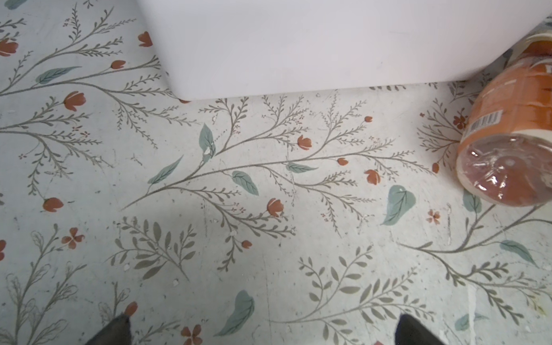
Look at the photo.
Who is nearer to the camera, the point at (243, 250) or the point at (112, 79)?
the point at (243, 250)

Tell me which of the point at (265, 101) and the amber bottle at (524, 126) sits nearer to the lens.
the amber bottle at (524, 126)

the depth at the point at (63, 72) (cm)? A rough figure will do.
20 cm

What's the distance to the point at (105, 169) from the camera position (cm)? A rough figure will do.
18 cm

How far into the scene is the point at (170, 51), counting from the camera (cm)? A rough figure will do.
16 cm

